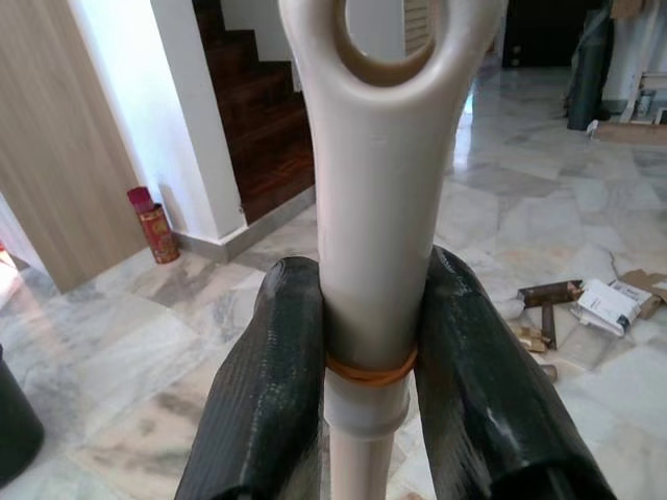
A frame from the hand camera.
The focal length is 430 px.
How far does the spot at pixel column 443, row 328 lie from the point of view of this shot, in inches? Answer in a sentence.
Along the camera's viewing axis, the spot at pixel column 443, row 328 is 2.8 in out.
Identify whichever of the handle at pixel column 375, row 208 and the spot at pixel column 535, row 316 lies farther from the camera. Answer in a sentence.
Of the two, the handle at pixel column 375, row 208 and the spot at pixel column 535, row 316, the farther is the spot at pixel column 535, row 316.
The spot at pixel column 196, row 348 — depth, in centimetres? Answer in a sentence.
The distance from the camera to the spot at pixel column 196, row 348 is 122.3 cm.
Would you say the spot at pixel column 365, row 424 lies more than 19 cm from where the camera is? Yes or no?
No
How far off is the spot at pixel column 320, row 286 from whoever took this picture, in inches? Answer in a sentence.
The depth of the spot at pixel column 320, row 286 is 3.2 in.
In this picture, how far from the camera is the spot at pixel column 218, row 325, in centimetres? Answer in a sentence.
Relative to the camera, the spot at pixel column 218, row 325 sits at a depth of 129.6 cm.
